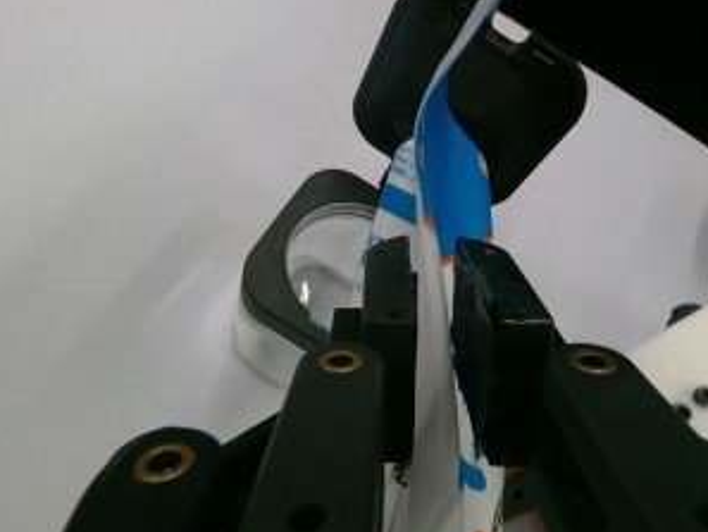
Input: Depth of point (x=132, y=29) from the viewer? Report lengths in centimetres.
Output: roughly 32.9 cm
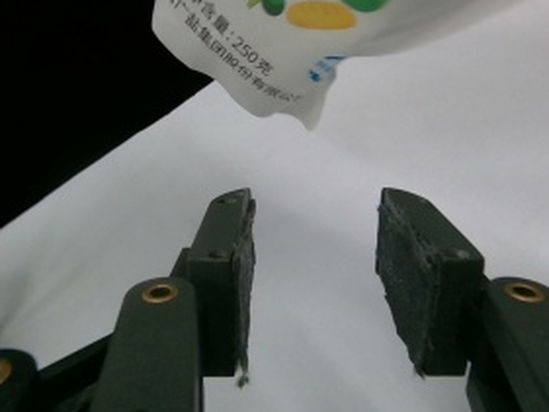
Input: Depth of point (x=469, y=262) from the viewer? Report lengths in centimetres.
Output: roughly 7.1 cm
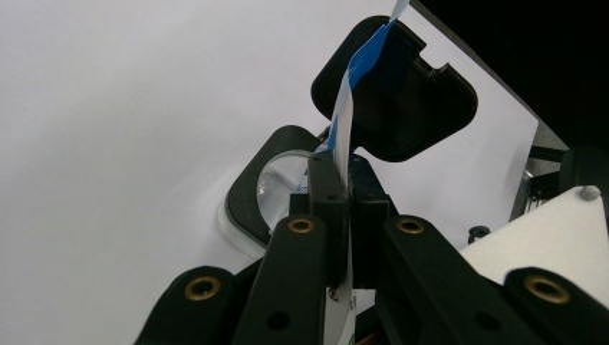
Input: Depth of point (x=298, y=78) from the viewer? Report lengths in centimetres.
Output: roughly 30.9 cm
